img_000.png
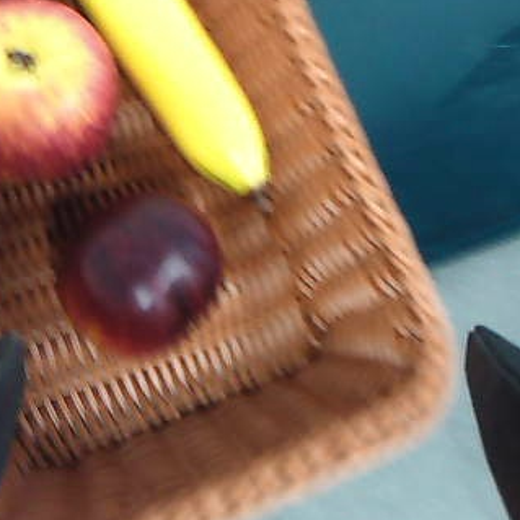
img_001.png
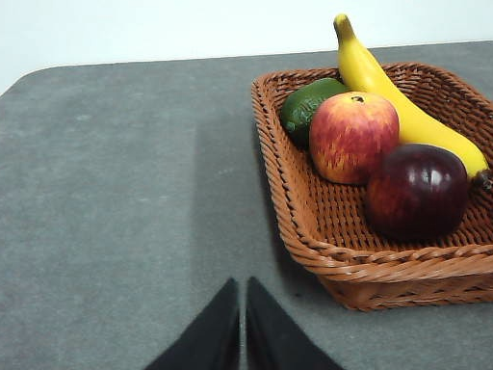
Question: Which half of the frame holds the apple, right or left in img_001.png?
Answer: right

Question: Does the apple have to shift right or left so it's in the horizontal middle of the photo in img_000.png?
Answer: right

